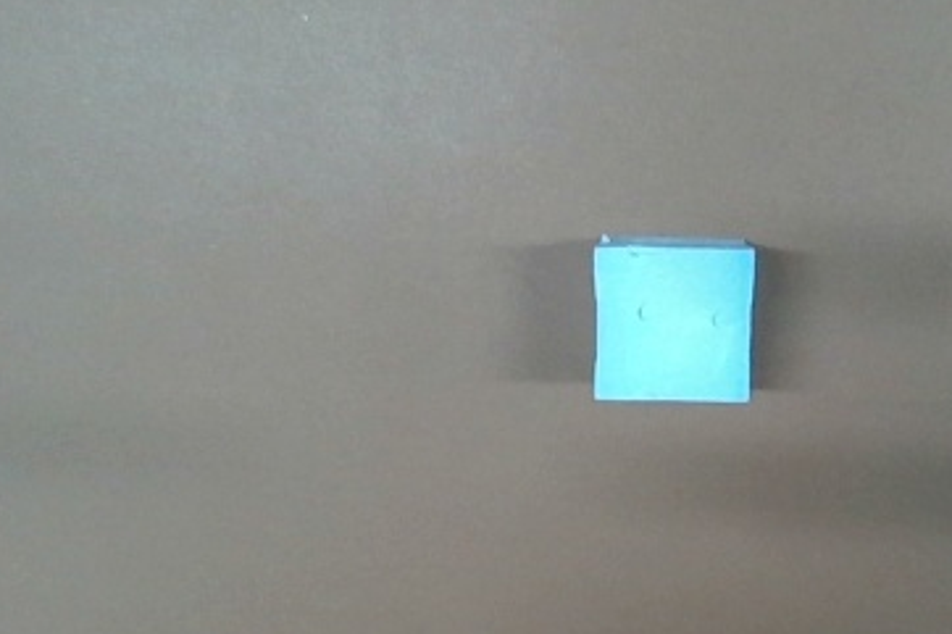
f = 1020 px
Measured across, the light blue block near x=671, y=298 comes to 58 millimeters.
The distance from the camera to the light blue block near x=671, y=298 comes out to 390 millimeters.
